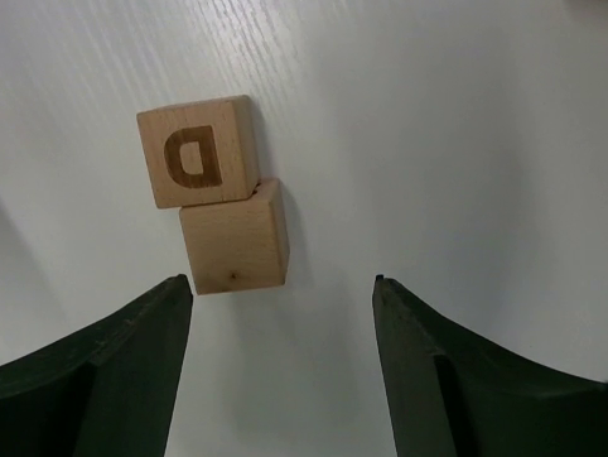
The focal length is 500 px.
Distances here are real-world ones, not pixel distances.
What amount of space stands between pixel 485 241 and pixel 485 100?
0.050 meters

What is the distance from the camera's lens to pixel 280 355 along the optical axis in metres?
0.199

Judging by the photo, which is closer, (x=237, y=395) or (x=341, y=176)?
(x=341, y=176)

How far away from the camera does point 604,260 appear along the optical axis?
0.180 meters

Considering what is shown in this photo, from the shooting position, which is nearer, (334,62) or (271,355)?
(334,62)

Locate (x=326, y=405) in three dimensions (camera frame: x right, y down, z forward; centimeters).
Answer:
(0.9, 7.4, 20.6)

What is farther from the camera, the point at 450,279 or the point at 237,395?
the point at 237,395

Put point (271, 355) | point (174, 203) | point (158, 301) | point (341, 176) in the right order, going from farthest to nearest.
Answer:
point (271, 355)
point (341, 176)
point (174, 203)
point (158, 301)

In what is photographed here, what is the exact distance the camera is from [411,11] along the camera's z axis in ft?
0.517

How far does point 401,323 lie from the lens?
115 millimetres

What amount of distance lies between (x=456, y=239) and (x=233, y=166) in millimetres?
86

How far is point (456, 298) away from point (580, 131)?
7.3 centimetres

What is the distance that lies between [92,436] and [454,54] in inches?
5.81

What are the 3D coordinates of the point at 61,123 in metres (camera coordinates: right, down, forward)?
(-0.086, -0.037, 0.174)

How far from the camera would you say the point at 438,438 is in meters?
0.087

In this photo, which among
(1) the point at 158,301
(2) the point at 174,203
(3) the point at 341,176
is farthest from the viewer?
(3) the point at 341,176

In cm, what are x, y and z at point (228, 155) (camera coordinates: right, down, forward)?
(-2.2, -2.1, 14.7)

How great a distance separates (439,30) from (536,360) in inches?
5.13

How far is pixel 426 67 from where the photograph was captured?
163 millimetres

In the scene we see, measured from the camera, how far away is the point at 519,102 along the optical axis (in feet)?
0.541

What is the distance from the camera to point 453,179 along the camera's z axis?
0.174 m

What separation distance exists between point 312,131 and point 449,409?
0.113 m

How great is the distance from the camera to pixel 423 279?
0.186m
